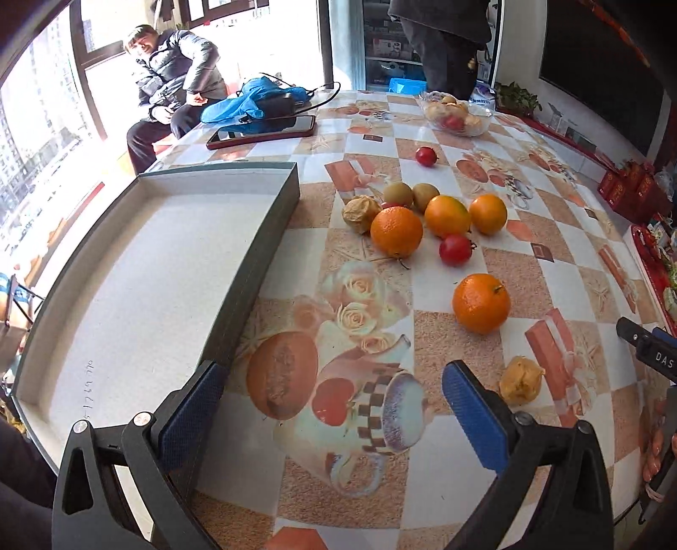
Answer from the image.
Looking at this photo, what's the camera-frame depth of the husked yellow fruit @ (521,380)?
It's about 11.1 cm away.
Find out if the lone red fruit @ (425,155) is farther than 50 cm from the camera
no
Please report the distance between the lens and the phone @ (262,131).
It's roughly 29.0 cm from the lens.
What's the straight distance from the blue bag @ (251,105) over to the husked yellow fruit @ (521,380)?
Estimated: 46.1 cm.
